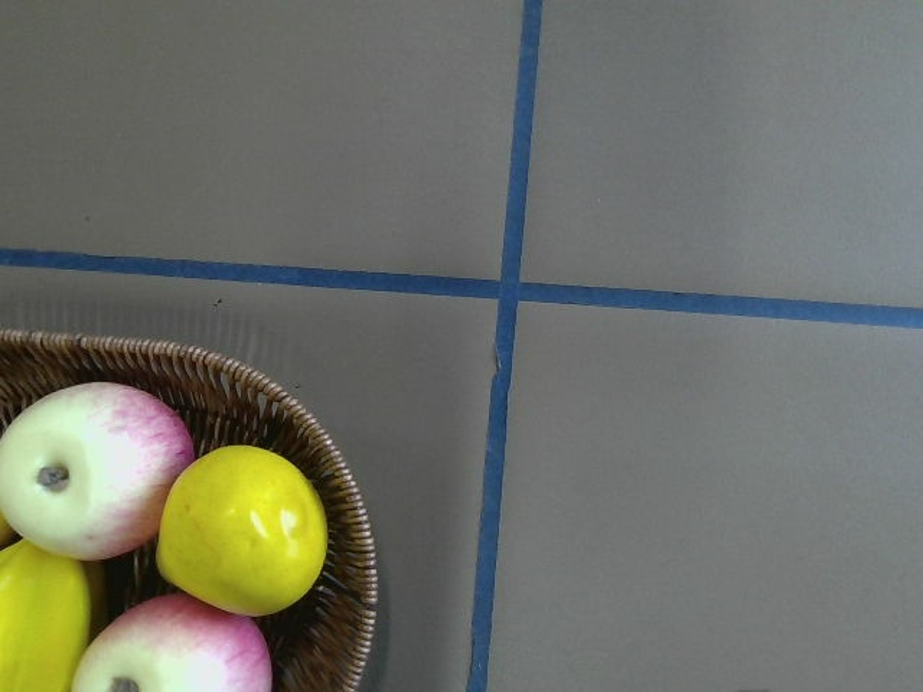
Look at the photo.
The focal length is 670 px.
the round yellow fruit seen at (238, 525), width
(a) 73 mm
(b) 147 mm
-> a
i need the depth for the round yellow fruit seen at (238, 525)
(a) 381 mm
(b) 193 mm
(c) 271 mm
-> c
